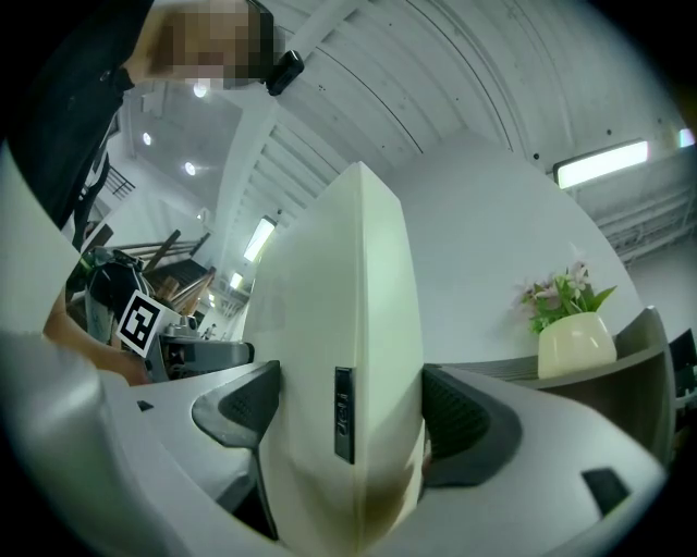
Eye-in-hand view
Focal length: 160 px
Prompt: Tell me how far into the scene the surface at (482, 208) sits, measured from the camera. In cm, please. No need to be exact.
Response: 46 centimetres

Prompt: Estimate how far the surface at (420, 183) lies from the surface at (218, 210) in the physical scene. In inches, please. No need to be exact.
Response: 107 inches

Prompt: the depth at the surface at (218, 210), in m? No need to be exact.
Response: 2.01 metres

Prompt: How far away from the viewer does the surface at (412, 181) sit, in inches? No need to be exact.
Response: 39 inches

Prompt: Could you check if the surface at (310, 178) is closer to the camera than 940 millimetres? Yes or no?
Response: No

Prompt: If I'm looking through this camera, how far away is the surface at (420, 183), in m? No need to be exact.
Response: 0.89 metres

